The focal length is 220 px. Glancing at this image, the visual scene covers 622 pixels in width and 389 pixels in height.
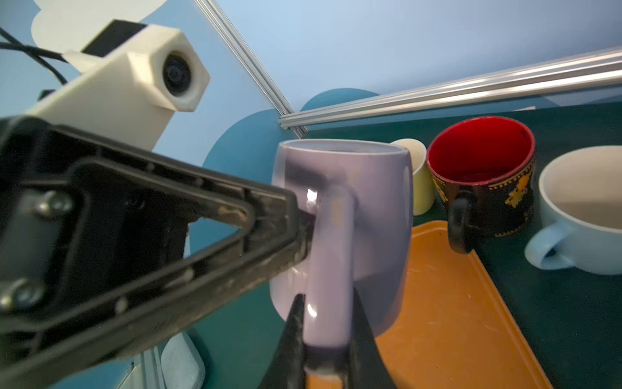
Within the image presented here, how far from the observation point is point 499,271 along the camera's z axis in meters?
0.266

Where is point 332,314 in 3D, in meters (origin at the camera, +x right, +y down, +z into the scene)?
(0.006, 0.037, 0.063)

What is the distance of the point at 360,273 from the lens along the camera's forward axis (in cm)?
9.3

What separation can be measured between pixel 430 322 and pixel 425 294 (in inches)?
1.21

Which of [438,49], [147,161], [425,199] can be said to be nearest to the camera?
[147,161]

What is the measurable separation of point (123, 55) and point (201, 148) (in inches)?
23.14

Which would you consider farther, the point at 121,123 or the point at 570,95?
the point at 570,95

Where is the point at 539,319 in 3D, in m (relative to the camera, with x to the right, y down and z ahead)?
(0.233, 0.138, 0.226)

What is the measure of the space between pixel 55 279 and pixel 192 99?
0.303ft

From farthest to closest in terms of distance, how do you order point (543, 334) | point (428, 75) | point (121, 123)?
point (428, 75) > point (543, 334) > point (121, 123)

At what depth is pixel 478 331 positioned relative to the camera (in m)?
0.243

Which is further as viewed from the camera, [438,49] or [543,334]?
[438,49]

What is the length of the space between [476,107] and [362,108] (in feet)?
0.737

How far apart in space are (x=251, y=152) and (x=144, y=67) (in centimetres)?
64.1

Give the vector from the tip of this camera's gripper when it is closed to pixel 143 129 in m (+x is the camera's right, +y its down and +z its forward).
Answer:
(-0.086, -0.073, 0.018)

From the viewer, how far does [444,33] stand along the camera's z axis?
0.373 metres

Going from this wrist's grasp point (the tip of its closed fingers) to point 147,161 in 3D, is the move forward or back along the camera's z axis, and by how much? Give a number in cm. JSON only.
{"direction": "back", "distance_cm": 1.8}

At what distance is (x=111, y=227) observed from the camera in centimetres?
7.4

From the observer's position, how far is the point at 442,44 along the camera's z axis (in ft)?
1.266

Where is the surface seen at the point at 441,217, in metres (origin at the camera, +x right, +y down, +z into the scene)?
(0.202, 0.059, 0.345)

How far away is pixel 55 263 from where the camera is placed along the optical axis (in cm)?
6.2

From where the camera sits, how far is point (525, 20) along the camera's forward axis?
30.8 centimetres

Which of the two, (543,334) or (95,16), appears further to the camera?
(95,16)

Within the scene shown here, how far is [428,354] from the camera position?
0.255 metres

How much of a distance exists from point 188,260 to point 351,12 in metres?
0.501

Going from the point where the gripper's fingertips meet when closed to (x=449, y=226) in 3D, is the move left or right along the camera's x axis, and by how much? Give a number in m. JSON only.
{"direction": "right", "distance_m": 0.151}

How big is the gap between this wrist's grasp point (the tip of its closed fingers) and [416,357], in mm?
254
